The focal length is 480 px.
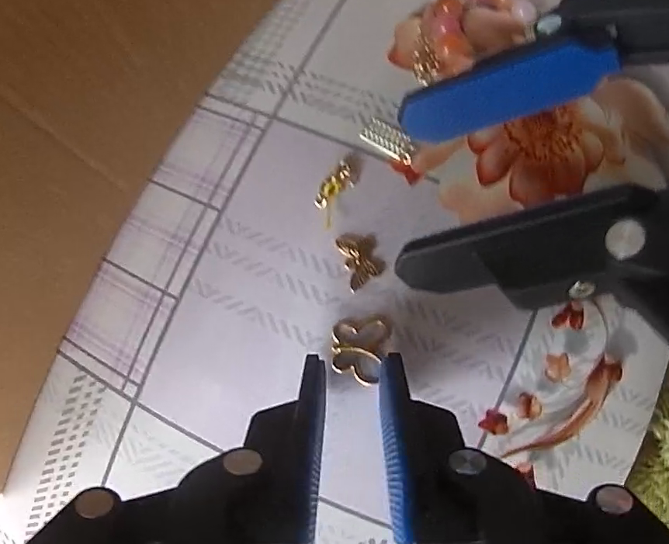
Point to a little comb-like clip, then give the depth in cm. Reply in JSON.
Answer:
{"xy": [386, 141], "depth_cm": 14.5}

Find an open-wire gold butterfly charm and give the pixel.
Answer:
[361,349]

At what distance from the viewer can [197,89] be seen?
0.469 feet

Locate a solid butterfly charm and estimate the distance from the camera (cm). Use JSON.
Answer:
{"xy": [361, 260], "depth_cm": 13.8}

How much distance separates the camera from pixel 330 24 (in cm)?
15.4

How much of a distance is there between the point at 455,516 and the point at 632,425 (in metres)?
0.091

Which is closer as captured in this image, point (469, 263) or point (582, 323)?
point (469, 263)

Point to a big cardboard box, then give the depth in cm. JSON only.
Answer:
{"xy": [35, 85], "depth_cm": 8.0}

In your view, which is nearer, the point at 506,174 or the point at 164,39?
the point at 164,39

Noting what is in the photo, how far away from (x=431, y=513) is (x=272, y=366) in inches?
2.84

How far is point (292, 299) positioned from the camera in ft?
0.451

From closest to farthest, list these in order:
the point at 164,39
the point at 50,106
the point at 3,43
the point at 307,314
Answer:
the point at 3,43, the point at 50,106, the point at 164,39, the point at 307,314

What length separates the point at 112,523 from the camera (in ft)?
0.204

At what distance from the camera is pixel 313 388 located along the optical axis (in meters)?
0.107

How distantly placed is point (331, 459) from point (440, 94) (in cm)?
10.6

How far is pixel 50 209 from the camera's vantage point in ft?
0.346

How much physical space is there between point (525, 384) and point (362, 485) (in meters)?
0.055

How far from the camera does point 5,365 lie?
0.112m

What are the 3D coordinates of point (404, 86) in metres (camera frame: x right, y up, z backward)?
(0.023, 0.061, -0.148)

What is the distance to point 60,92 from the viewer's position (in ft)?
0.289

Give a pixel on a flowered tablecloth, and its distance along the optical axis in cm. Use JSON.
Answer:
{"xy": [268, 295], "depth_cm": 13.8}

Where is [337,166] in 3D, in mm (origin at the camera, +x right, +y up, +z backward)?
(1, 32, -144)
